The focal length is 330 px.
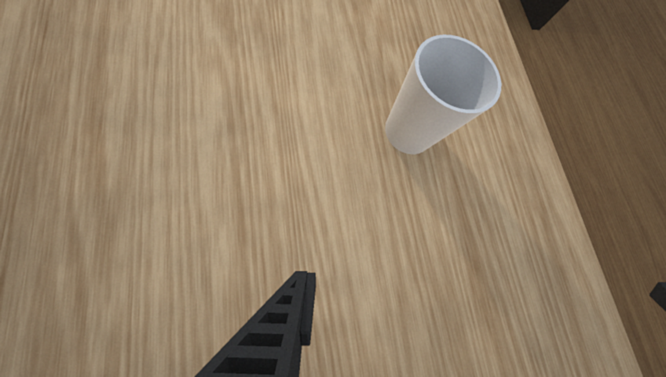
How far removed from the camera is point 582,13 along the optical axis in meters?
1.526

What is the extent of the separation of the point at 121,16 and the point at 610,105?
1.715 m

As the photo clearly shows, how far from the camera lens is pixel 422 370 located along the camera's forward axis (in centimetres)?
26.5

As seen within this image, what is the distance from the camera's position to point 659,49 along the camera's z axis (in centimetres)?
155.5

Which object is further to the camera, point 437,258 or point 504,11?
point 504,11

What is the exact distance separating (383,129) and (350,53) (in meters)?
0.097

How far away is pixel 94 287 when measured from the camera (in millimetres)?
238

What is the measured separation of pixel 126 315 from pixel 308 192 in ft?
0.544

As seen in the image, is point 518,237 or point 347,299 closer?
point 347,299

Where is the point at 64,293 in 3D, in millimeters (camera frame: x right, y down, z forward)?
(-192, 75, 233)

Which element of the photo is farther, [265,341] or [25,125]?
[25,125]

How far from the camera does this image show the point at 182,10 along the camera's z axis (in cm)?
33.4

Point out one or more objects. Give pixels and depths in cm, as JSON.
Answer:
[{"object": "cup", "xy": [449, 81], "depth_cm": 30.0}]

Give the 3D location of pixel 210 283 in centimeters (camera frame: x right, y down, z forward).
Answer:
(-9.6, 7.4, 25.4)

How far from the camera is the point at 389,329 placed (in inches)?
10.64

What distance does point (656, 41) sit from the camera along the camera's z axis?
157.4 centimetres

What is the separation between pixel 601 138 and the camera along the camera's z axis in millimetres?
1275

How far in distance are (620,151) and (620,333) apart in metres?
1.312
